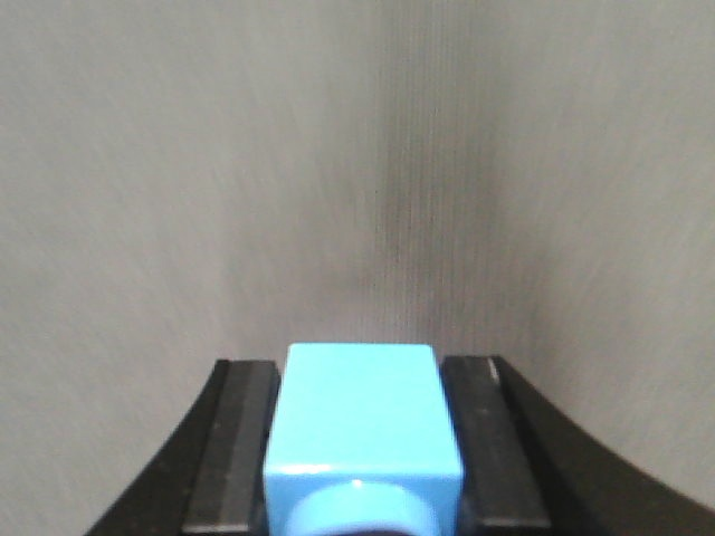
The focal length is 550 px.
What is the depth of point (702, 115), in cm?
22.5
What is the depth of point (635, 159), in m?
0.226
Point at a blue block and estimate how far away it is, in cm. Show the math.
Pixel: (363, 452)
Opposite edges: (269, 439), (455, 439)
Apparent span = 455 − 269 = 186 px
Actual span ≈ 2.7 cm
Distance = focal length × actual span ÷ apparent span = 550 × 2.7 ÷ 186 = 8.0 cm
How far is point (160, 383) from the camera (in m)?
0.246
